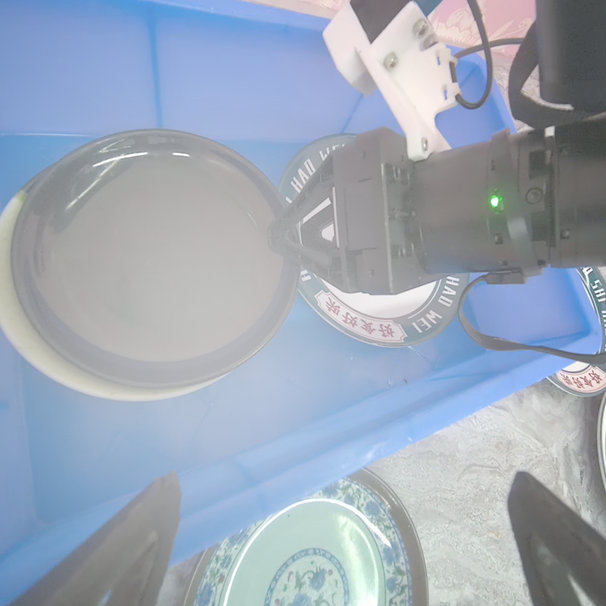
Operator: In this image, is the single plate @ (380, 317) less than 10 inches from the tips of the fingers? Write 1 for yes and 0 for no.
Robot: 1
